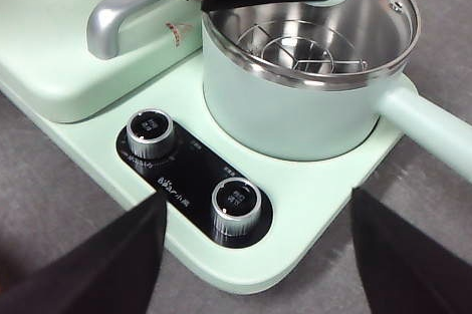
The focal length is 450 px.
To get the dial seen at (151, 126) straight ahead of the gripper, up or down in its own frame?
down
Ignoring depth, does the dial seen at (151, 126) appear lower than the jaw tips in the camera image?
no
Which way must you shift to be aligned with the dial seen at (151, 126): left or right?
left
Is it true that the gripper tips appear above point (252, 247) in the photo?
yes
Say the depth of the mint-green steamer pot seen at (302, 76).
28.2 cm
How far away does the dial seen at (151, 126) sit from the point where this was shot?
32.9 cm
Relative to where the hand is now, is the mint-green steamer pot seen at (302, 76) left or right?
right
